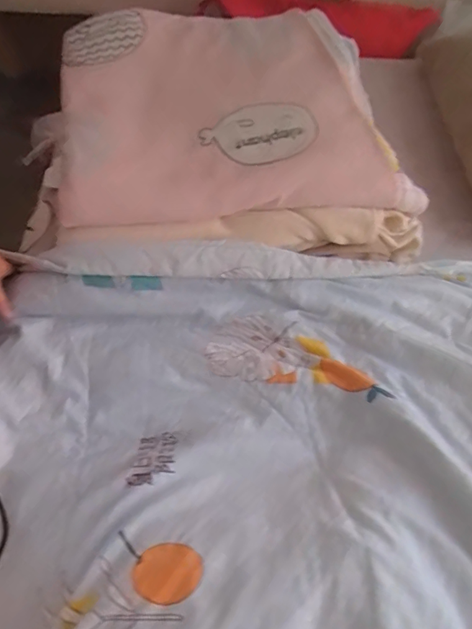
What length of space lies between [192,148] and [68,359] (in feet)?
1.235

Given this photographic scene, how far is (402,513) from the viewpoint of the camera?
1.590 ft

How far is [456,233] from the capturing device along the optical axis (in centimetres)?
92.4

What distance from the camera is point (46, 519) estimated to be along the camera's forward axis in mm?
525

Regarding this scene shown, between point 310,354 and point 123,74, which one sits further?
point 123,74

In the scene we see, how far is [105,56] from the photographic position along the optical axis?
812 millimetres

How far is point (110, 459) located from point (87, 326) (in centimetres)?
20.3

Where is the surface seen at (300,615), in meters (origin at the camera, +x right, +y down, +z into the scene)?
(0.059, 0.275, 0.407)

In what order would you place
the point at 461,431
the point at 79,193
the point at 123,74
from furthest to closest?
the point at 123,74
the point at 79,193
the point at 461,431

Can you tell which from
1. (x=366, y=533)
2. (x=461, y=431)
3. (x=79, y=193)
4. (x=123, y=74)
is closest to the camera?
(x=366, y=533)

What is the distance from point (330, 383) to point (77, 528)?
0.362 meters

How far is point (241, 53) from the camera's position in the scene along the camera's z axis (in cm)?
85.7

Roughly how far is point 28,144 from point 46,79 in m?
0.249

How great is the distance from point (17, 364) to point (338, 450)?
0.458 meters

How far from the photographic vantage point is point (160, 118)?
2.451ft

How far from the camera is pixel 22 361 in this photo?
63.9 cm

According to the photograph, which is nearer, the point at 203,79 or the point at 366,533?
the point at 366,533

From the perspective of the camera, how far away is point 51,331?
2.217ft

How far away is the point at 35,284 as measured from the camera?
689 mm

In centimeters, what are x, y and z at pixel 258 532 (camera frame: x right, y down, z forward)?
(2.4, 23.2, 47.5)

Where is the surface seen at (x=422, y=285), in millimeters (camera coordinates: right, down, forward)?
(302, -47, 719)

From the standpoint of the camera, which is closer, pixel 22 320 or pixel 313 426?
pixel 313 426

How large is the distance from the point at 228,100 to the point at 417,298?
47.5 centimetres
